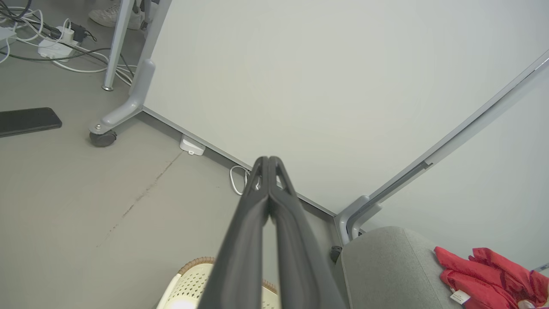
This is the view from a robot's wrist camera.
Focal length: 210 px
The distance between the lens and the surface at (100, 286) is 399 mm.
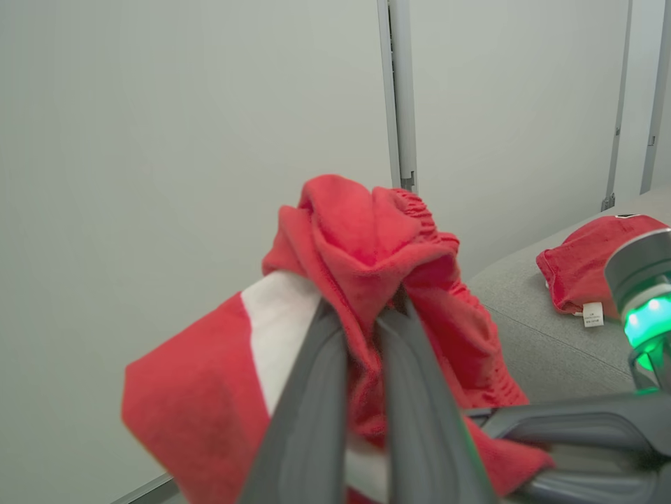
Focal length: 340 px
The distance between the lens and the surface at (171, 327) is 603 mm.
